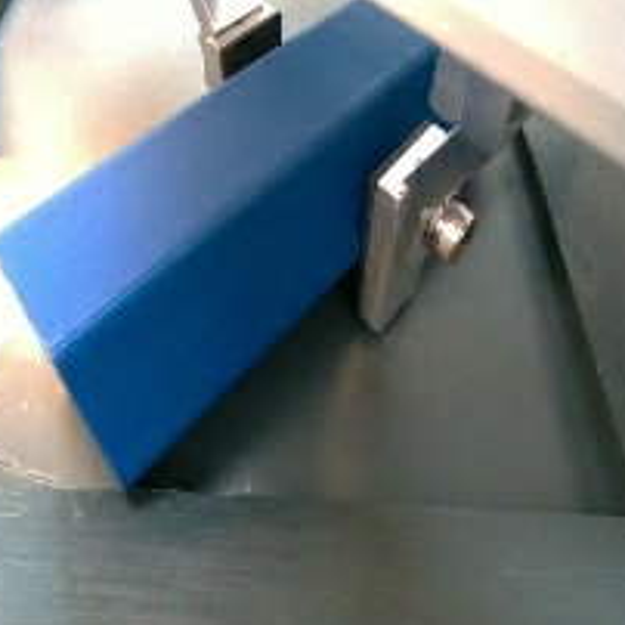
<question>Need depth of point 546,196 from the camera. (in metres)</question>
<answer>Approx. 0.157 m.</answer>
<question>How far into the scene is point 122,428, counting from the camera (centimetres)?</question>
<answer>Approx. 10.0 cm.</answer>
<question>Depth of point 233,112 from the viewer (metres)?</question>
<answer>Approx. 0.122 m.</answer>
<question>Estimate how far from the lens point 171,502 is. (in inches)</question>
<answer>Approx. 4.0 in.</answer>
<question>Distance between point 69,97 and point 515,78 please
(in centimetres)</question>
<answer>Approx. 16.6 cm.</answer>
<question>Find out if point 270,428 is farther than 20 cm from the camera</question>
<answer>No.</answer>
